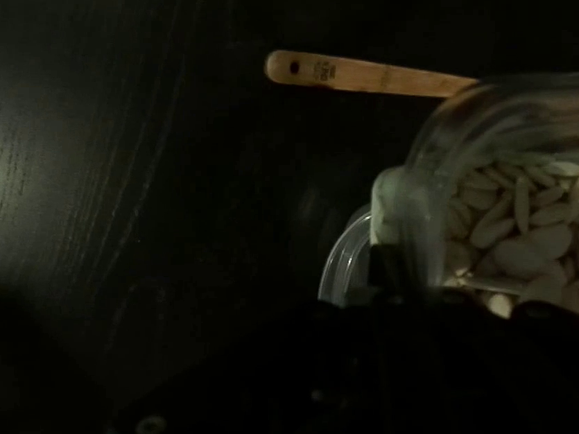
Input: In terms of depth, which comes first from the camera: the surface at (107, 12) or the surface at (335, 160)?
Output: the surface at (107, 12)
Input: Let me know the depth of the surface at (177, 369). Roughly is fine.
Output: 44 cm
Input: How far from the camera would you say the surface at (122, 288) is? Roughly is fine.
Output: 41 cm
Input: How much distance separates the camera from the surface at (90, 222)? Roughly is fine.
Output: 38 cm
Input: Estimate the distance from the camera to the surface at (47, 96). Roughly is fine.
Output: 35 cm
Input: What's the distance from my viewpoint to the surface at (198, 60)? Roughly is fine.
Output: 35 cm
